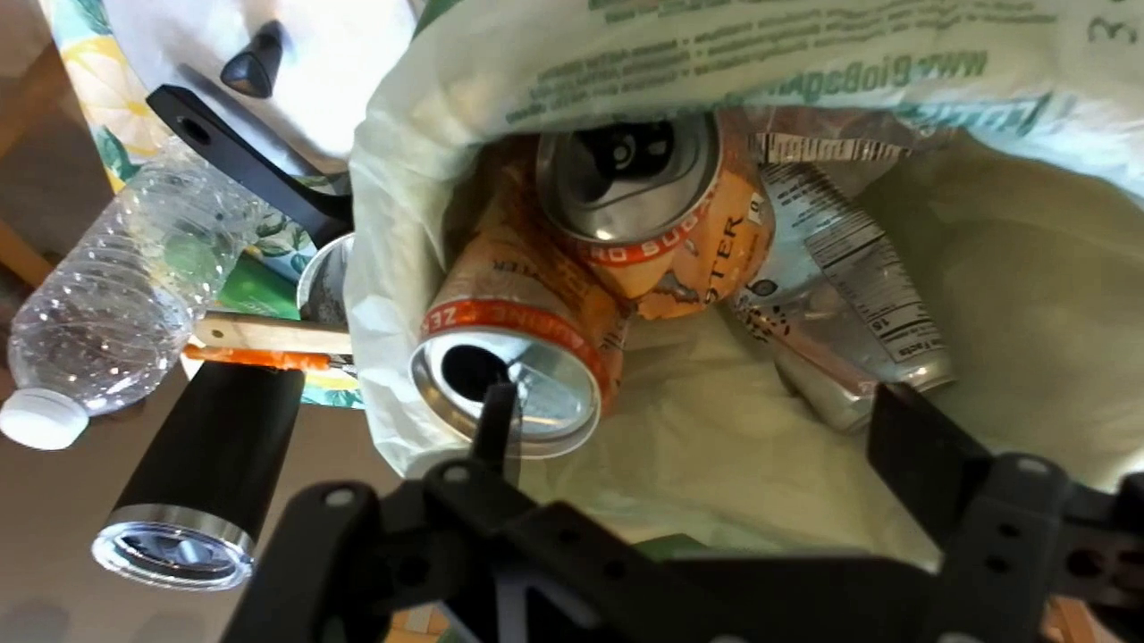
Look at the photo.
Query: Trading the positions of the orange-brown can near <525, 322> and the dark cylinder near <180, 532>, which of them, the orange-brown can near <525, 322> or the dark cylinder near <180, 532>, moves to the right?
1) the dark cylinder
2) the orange-brown can
Result: 1
Query: Which way would a fan aimed from the orange-brown can near <525, 322> at the bottle near <113, 311> push the air, right or left as seen by the camera?
1) right
2) left
Result: 2
Query: From which side should air be blown at the dark cylinder near <180, 532> to move it toward the photo's middle, left or right?
1) right
2) left
Result: 2
Query: To drag the bottle near <113, 311> away from the centre of the photo, which way should it be pulled, right or left?
1) right
2) left
Result: 2
